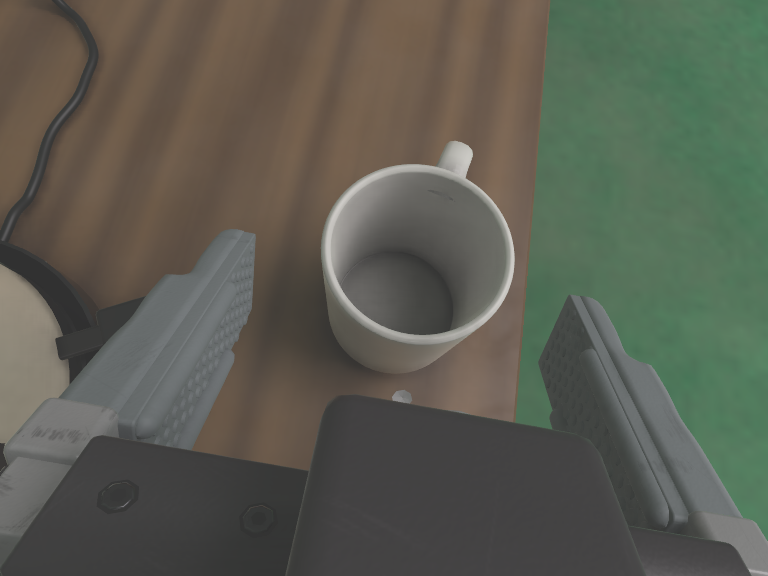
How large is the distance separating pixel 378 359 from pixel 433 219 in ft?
0.25

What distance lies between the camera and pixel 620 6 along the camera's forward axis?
1.43 m

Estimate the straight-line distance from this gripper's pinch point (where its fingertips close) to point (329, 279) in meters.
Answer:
0.05

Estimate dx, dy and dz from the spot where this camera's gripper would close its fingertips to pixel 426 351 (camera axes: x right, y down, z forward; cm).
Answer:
(1.1, 2.2, 5.3)

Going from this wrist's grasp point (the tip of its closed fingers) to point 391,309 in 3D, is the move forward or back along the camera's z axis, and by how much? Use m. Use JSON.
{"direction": "forward", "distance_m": 0.131}

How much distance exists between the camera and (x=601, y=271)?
3.822 ft

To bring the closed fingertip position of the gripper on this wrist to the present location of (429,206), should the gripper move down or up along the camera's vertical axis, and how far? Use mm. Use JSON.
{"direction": "up", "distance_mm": 44}

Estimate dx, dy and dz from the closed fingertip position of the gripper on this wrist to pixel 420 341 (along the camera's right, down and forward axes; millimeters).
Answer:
(7, 16, 36)

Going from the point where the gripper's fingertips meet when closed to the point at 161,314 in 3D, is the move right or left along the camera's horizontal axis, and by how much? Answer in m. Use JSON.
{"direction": "left", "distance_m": 0.055}

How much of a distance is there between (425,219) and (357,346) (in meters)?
0.07

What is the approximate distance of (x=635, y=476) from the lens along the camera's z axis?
98 mm

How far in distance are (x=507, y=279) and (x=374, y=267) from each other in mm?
107

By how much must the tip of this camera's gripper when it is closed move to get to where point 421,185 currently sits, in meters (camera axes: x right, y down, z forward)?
(0.010, -0.051, 0.070)

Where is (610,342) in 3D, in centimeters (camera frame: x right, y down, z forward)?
(6.0, 1.4, 13.3)

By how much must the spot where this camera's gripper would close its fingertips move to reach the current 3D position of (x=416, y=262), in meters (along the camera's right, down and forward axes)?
(0.013, -0.019, 0.141)

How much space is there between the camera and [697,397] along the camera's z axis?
1094 millimetres

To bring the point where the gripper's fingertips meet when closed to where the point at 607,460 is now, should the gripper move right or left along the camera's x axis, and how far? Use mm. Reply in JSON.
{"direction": "right", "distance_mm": 44}

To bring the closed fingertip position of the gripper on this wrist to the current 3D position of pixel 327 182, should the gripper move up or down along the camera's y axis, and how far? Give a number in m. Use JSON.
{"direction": "up", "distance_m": 0.071}

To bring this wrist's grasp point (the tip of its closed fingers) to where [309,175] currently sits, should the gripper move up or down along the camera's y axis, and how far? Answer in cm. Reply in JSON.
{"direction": "up", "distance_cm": 7.5}

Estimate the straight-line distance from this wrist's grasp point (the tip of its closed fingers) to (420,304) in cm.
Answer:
13.4
